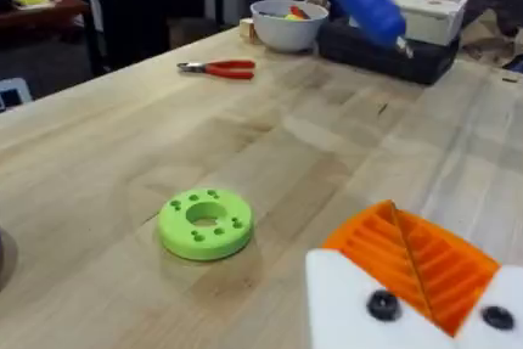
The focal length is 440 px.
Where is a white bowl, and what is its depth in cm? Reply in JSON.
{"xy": [288, 26], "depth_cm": 81.4}
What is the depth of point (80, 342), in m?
0.32
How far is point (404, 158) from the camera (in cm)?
57.0
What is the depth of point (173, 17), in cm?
246.4
